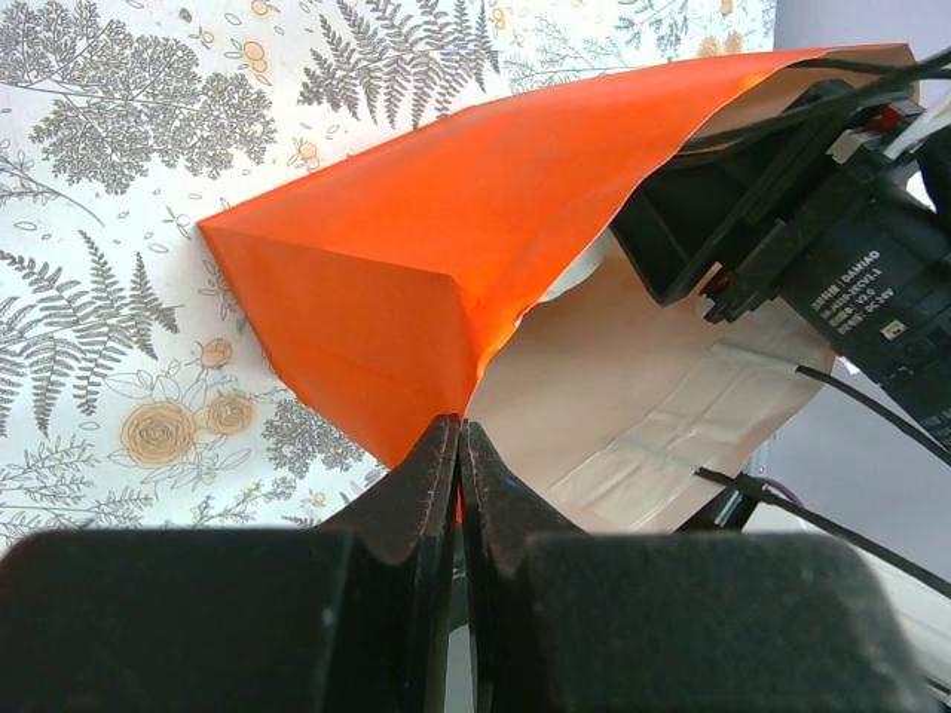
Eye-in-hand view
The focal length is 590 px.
[request] what's the side-to-side gap from the fingers to the orange bag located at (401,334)
In m, please. Answer in JSON. Count right as positive.
[reply] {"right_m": -0.018}
[request] What distance along the pointing axis separates the jaws from the orange bag, in m? Answer in JSON.
[reply] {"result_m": 0.039}
